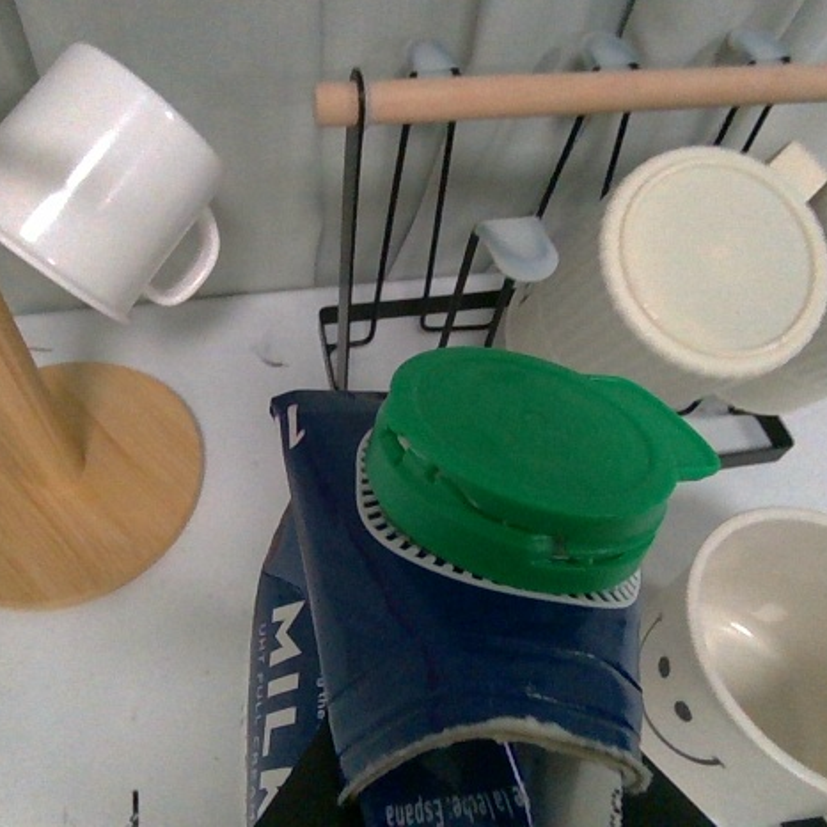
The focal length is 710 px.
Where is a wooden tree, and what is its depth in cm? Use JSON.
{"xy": [52, 490], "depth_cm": 30.8}
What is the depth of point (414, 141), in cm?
29.0
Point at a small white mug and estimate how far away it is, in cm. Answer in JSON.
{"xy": [94, 176], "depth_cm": 21.8}
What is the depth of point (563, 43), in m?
0.29
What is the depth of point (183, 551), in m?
0.31
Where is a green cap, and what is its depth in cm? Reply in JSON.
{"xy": [522, 448], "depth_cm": 7.1}
